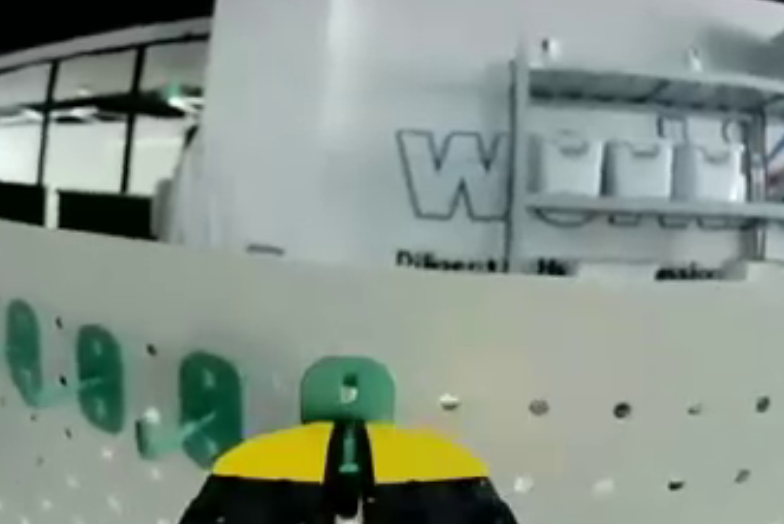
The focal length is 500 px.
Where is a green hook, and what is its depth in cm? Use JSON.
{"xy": [346, 399], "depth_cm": 12.2}
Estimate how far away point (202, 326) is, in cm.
15.6
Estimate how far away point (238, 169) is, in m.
2.62
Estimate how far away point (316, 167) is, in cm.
253.2
